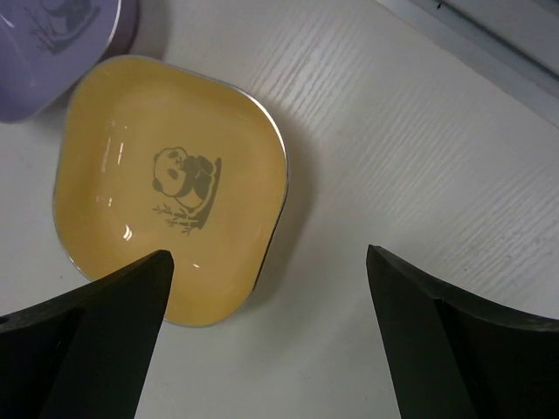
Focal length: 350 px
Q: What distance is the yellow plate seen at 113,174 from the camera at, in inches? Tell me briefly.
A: It's roughly 9.1 in from the lens.
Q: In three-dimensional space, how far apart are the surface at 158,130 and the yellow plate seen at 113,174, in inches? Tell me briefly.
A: Best guess: 1.7 in.
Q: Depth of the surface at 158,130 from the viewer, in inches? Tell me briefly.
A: It's roughly 8.8 in from the lens.
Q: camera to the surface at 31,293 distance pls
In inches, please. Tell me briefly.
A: Maybe 11.1 in.
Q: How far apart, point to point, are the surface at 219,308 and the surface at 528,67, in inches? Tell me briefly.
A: Straight line: 8.3 in.
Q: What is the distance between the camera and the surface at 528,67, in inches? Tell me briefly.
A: About 6.7 in.
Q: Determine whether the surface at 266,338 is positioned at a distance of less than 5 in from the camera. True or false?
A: false
